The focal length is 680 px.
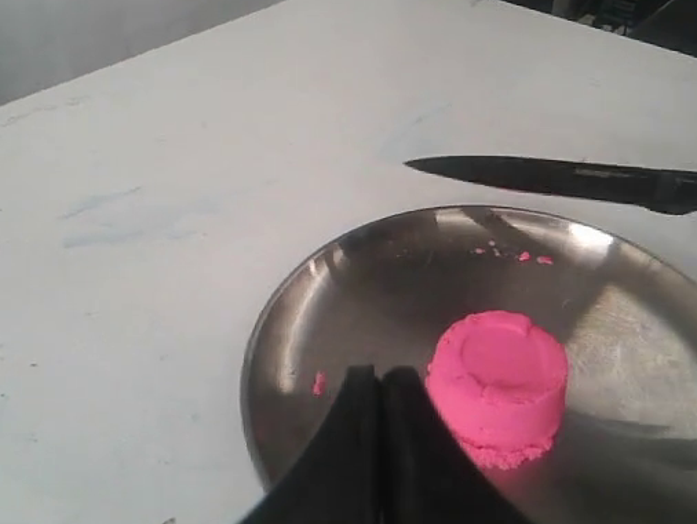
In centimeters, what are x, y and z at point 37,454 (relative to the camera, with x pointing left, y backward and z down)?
(14.1, -32.0, 8.7)

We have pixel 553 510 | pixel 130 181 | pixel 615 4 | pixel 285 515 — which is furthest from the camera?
pixel 615 4

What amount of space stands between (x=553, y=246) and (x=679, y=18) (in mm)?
1767

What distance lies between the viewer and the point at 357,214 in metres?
0.45

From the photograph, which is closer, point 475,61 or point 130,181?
point 130,181

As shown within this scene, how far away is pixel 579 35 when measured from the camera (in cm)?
68.4

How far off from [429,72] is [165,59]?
9.34 inches

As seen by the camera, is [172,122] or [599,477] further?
[172,122]

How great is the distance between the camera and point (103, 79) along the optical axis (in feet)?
1.91

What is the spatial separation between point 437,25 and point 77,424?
52.9 cm

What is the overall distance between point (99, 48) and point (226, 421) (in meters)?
0.46

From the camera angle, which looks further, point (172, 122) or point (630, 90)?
point (630, 90)

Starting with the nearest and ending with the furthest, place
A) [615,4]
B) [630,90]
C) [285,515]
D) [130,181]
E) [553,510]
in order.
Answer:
[285,515] → [553,510] → [130,181] → [630,90] → [615,4]

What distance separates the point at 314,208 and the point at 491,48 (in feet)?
1.01

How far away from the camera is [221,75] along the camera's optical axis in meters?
0.59

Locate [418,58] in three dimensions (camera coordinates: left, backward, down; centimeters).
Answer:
(-6.5, -62.9, -19.1)

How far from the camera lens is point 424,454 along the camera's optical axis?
0.09 metres

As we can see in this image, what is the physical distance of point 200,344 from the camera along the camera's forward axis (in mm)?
366

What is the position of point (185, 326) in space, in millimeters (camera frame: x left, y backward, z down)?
(89, -376, 35)

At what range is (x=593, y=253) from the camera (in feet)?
1.36

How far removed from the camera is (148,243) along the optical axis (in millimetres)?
423

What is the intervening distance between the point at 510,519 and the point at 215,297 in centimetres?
33.1

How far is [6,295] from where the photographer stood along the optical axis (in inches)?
15.32
